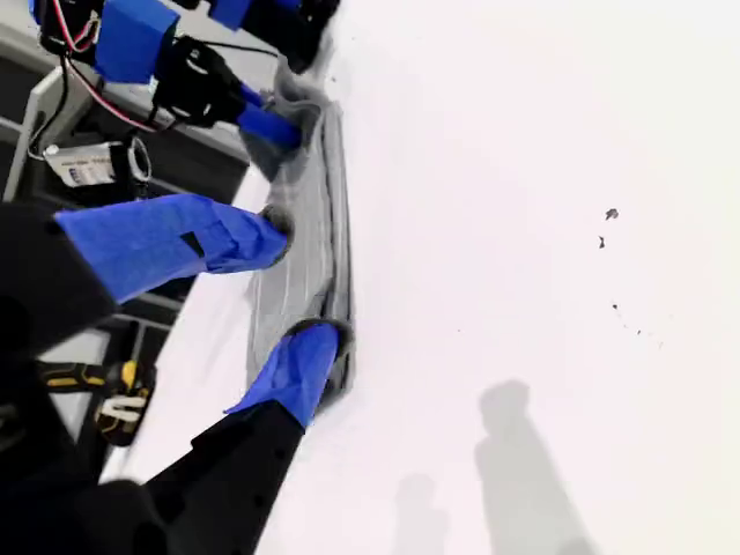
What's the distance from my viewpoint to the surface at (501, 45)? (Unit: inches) In this image, the depth of the surface at (501, 45) is roughly 9 in.
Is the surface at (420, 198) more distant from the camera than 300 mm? no
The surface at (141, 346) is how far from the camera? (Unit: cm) From where the picture was taken, the surface at (141, 346) is about 124 cm away.
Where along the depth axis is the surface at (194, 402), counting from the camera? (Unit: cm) The surface at (194, 402) has a depth from the camera of 47 cm.
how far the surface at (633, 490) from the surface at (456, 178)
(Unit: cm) The direct distance between the surface at (633, 490) and the surface at (456, 178) works out to 14 cm.
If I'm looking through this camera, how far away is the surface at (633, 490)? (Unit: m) The distance between the lens and the surface at (633, 490) is 0.12 m.
